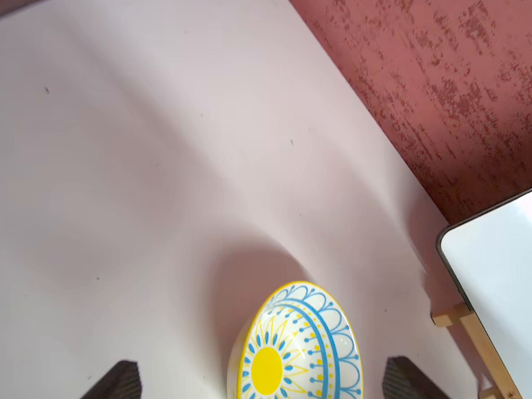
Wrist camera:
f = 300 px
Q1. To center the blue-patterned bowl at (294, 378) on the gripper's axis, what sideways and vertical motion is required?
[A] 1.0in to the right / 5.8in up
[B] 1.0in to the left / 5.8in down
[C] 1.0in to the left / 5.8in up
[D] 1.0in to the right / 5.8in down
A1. [D] 1.0in to the right / 5.8in down

